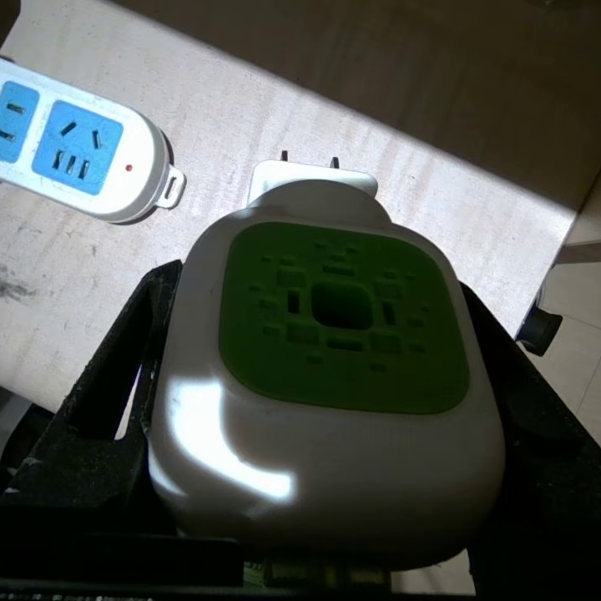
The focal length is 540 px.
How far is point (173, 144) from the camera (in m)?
0.27
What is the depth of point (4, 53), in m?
0.28
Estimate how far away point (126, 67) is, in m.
0.27
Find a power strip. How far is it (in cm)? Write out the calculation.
Position in the image: (12, 123)
Edges: (18, 185), (58, 81)
Size in pixels = √((58 - 18)² + (185 - 81)²) = 111 px
Physical size ≈ 5.0 cm
Distance = focal length · physical size / size in pixels = 540 · 5.0 / 111 = 24.3 cm
